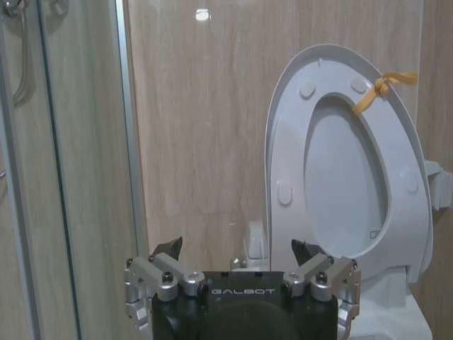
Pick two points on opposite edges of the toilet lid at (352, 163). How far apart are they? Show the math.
True size: about 37.0 cm
Edges: (265, 166), (423, 161)
Size in the image = sqrt((423 - 265)^2 + (166 - 161)^2) = 158 px
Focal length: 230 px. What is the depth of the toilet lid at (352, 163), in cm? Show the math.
Depth = focal length * true size / size in the image = 230 * 37.0 / 158 = 53.9 cm
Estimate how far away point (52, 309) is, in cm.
87.4
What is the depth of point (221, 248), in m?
0.899
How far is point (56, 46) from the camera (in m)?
0.802
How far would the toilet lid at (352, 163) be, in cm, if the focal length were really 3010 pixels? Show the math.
Depth = focal length * true size / size in the image = 3010 * 37.0 / 158 = 704.9 cm
